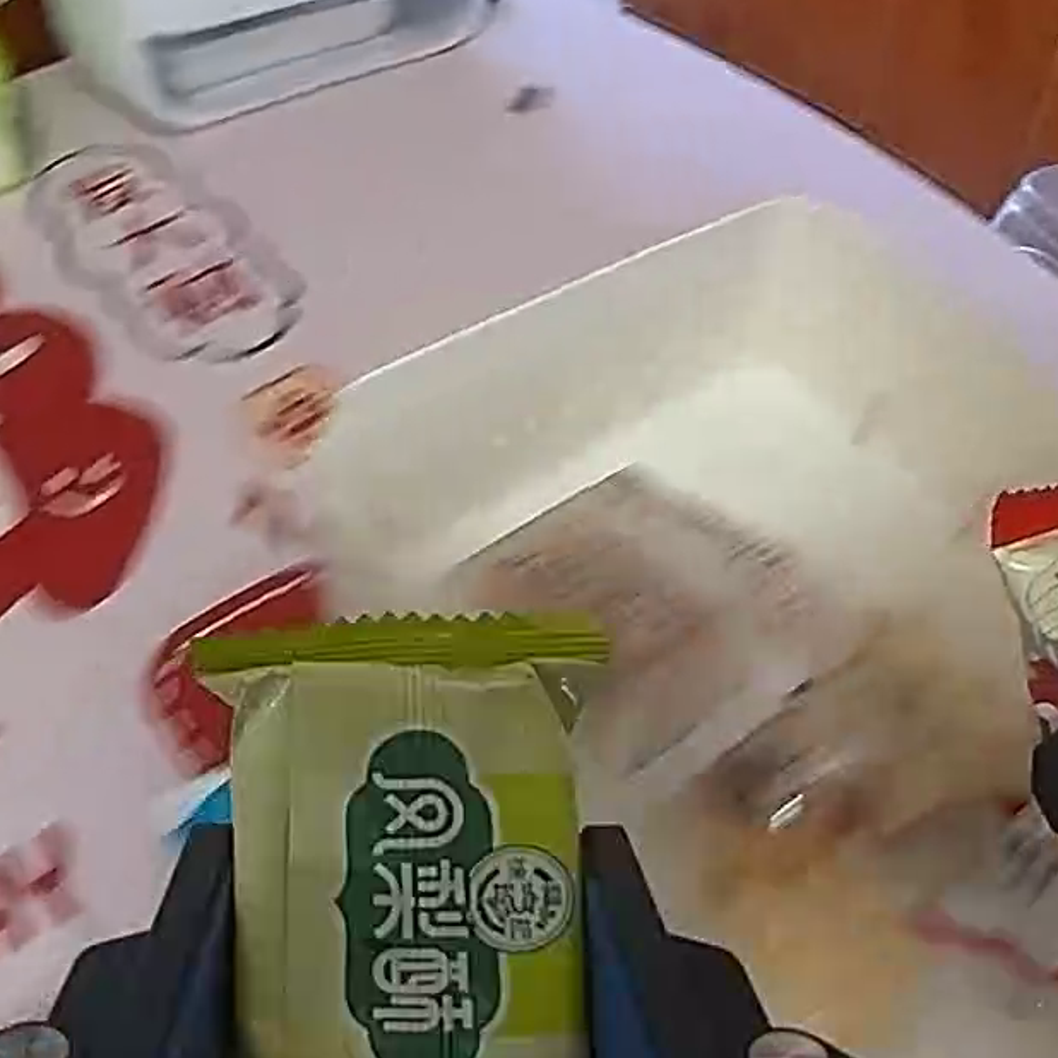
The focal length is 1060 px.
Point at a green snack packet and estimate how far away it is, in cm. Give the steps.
Pixel: (408, 906)
Opposite edges: (235, 914), (583, 907)
Span in pixels = sqrt((583 - 235)^2 + (914 - 907)^2) = 348 px
Actual span: about 3.5 cm
Distance from the camera = focal length * actual span / span in pixels = 1060 * 3.5 / 348 = 10.7 cm
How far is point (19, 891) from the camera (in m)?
0.302
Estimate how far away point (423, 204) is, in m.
0.509
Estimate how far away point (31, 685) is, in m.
0.345
